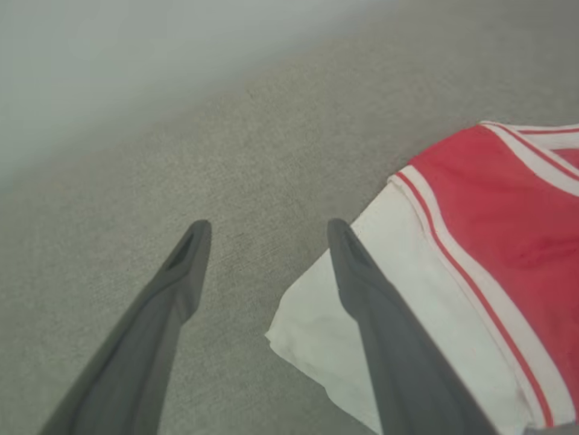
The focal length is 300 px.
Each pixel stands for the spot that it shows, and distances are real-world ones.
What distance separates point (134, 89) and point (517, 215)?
42.1cm

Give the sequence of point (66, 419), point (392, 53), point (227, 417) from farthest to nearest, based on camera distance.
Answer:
point (392, 53) → point (227, 417) → point (66, 419)

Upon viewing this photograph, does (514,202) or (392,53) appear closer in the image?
(514,202)

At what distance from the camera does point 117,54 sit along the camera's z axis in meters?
0.319

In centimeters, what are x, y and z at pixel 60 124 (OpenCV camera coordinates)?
(-29.7, -12.1, 36.0)

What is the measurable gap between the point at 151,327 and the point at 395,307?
5.7 cm

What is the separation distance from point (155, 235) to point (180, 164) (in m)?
0.063

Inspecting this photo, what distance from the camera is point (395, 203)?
0.666 feet

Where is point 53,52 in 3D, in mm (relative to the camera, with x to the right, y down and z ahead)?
(-250, -174, 288)

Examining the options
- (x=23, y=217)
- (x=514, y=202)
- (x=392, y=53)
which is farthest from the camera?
(x=392, y=53)

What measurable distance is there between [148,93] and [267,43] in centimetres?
17.4

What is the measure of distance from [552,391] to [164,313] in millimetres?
202

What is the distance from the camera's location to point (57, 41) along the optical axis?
0.281 metres

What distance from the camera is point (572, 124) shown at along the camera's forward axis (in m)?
0.219

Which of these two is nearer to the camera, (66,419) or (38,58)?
(66,419)

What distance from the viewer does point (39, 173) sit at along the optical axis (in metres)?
0.248

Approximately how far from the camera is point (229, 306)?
185mm

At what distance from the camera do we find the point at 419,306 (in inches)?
6.99

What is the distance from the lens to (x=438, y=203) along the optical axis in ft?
0.646

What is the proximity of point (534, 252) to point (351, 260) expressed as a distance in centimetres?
15.8

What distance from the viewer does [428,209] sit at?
197 millimetres

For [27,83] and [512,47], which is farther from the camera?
[27,83]

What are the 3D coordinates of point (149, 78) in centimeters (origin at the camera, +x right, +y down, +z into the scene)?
(-17.9, -17.7, 36.1)
